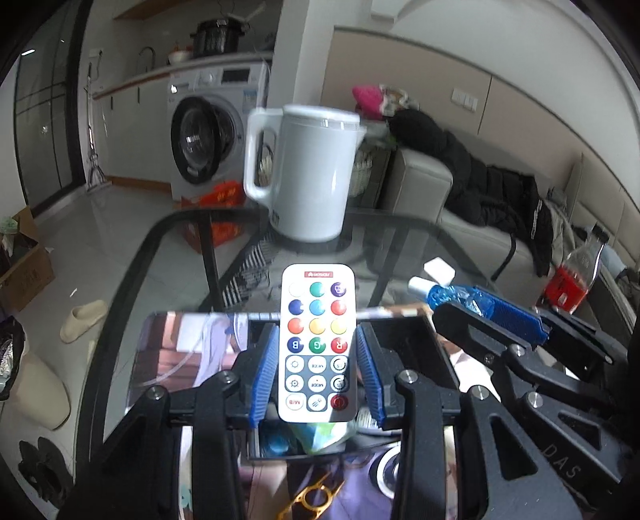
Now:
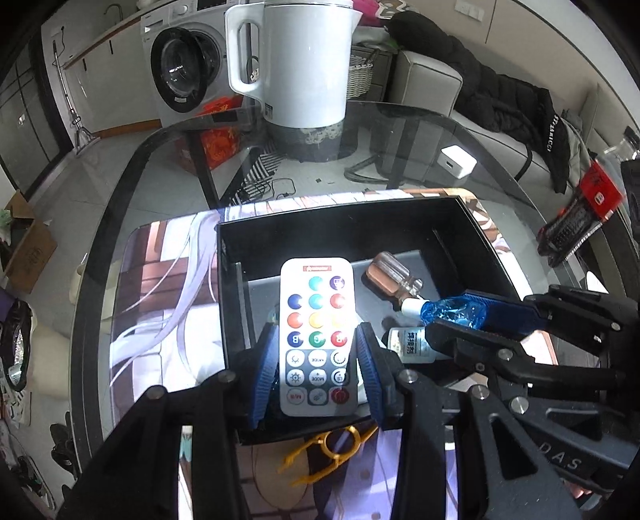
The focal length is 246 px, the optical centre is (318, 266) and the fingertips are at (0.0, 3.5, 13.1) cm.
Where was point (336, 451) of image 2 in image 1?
[314, 505]
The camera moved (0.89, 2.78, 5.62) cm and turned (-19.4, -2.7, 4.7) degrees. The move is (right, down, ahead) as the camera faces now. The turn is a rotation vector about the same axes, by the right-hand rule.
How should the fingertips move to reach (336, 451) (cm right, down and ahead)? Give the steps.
Same point in image 1: (314, 505)
Lens distortion: too large to triangulate
Depth ≈ 13.2 cm
Right of the camera ≈ 1.2 cm
Down from the camera ≈ 12.6 cm
From the fingertips = (right, down, depth) - fingertips = (1.2, 12.6, 13.2) - (0.0, 3.5, 13.1) = (1.2, 9.1, 0.1) cm
Between the fingers? no
